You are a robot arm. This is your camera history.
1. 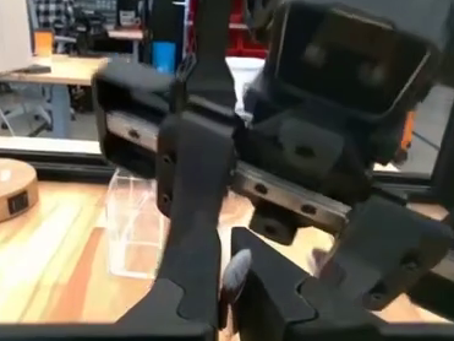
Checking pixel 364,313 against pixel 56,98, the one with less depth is pixel 364,313.
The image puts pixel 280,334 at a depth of 0.06 m.
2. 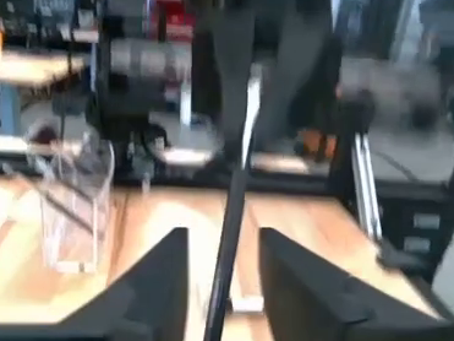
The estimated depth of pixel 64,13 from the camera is 3.47 m.
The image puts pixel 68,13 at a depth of 3.49 m.
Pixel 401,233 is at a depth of 0.68 m.
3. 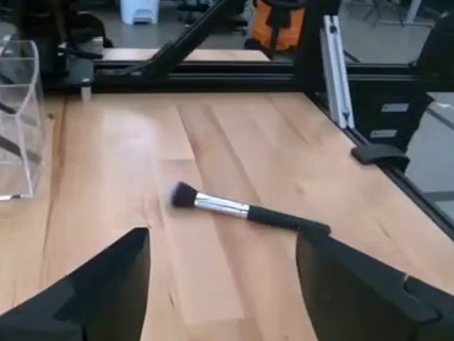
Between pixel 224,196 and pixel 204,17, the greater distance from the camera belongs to pixel 204,17.
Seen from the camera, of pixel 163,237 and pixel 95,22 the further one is pixel 95,22.
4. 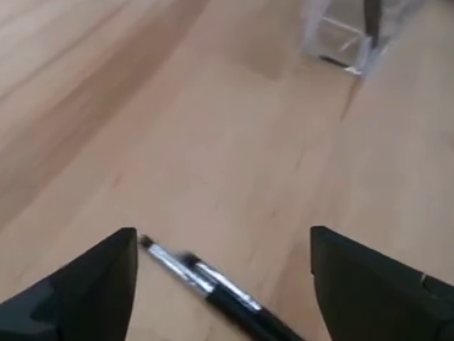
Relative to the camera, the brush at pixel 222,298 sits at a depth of 0.16 m.
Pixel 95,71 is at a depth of 0.22 m.
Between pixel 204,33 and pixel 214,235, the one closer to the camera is pixel 214,235.
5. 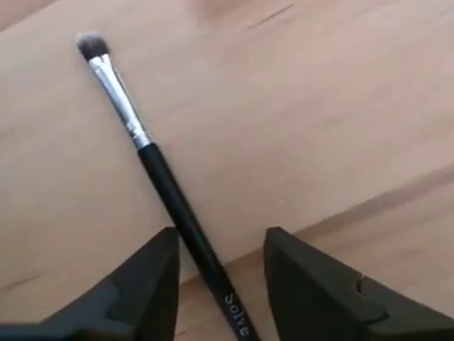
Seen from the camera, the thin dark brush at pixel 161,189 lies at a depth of 0.11 m.
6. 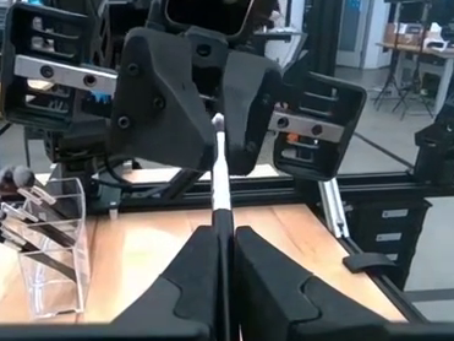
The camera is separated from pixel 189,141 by 0.15 m.
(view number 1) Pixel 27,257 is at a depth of 0.38 m.
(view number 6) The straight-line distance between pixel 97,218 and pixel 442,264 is 1.91 m.
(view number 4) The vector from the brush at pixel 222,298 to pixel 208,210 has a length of 0.04 m.
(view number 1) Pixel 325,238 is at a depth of 0.48 m.
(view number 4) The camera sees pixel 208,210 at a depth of 0.19 m.
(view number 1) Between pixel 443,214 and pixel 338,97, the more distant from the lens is pixel 443,214.
